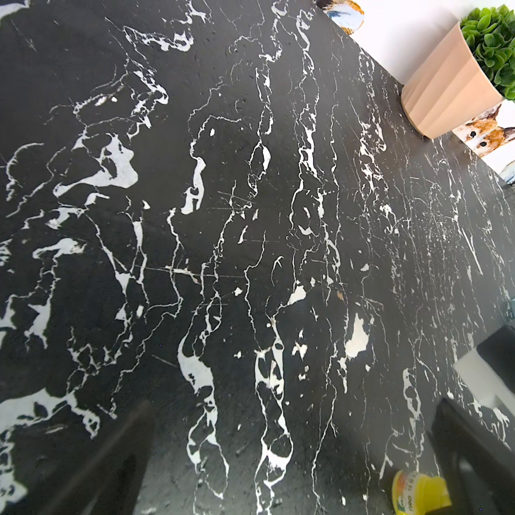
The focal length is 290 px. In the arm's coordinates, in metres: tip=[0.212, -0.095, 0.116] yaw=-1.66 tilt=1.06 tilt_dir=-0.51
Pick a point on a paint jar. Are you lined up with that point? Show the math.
Paint jar: at (420, 494)
Where the gripper would land if it went straight down: (192, 408)
Offset right in the image: about 0.175 m
Offset up in the image: about -0.059 m
Image right, in the arm's axes = (cos(yaw), sin(yaw)) = (cos(-1.66), sin(-1.66)) = (-0.089, -0.996)
Image up, in the arm's axes = (-sin(yaw), cos(yaw)) = (0.996, -0.089)
Move = offset right * image right + offset up * image up = 0.175 * (-0.089, -0.996) + (-0.059) * (0.996, -0.089) = (-0.074, -0.169) m
Goal = tip + move = (0.212, -0.095) + (-0.074, -0.169) = (0.138, -0.264) m
Distance to move = sqrt((-0.074)^2 + (-0.169)^2) = 0.184 m
Lined up (within 0.02 m)? 0.184 >= 0.02, so no
